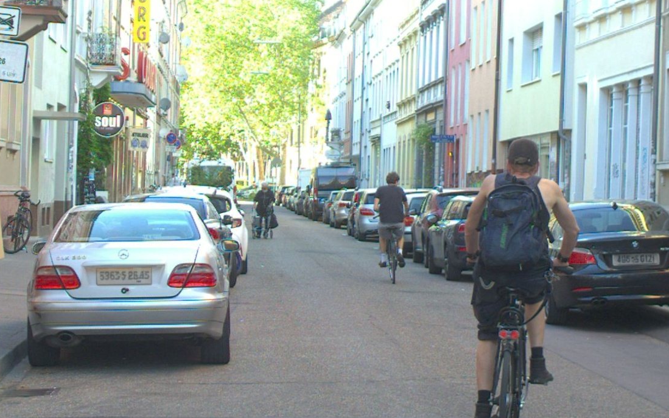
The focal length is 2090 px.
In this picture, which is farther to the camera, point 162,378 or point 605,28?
point 605,28

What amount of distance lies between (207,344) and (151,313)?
97 centimetres

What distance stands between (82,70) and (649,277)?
92.9ft

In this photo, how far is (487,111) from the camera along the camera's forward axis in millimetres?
66645

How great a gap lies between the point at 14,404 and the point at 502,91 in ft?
161

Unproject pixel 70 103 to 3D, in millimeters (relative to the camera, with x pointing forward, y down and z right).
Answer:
(48512, -2457, -6169)

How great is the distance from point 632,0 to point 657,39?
2.77 metres

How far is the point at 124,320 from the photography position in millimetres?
16844

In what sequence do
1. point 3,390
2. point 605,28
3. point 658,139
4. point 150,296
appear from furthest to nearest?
point 605,28 > point 658,139 > point 150,296 > point 3,390

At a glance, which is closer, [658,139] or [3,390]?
[3,390]

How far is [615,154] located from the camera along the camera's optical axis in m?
44.8

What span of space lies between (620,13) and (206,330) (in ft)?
94.1

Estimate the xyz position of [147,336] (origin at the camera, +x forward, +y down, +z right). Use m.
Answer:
(16.58, 1.01, -1.49)

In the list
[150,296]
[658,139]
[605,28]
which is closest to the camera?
[150,296]

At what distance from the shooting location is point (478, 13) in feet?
236

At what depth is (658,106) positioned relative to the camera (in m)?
41.3

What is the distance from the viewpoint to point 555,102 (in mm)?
52172

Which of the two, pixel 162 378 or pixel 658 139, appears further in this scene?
pixel 658 139

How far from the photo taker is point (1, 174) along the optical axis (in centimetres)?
3489

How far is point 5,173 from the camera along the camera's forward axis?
35.2m

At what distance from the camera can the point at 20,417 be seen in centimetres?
1376

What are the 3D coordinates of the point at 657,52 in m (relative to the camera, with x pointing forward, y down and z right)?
(40.38, -2.99, 6.21)

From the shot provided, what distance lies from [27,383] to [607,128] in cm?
3079
